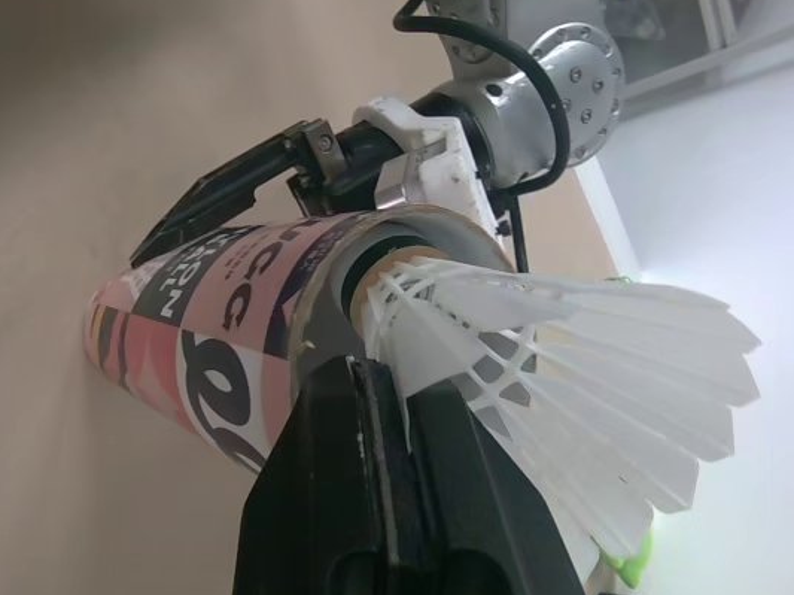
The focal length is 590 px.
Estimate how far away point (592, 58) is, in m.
0.229
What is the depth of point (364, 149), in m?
0.211
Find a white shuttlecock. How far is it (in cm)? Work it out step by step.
Location: (607, 385)
Edges: (454, 263), (704, 460)
Size in pixels = √((704 − 454)² + (460 − 263)²) = 318 px
Physical size ≈ 5.3 cm
Distance from the camera = focal length × physical size / size in pixels = 590 × 5.3 / 318 = 9.8 cm
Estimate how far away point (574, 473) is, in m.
0.106
